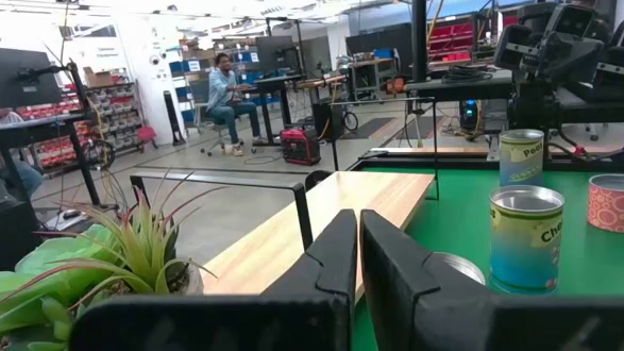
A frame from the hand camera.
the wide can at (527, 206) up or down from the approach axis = Down
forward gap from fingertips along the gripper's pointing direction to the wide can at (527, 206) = 20 centimeters
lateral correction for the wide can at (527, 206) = Right 18 centimeters
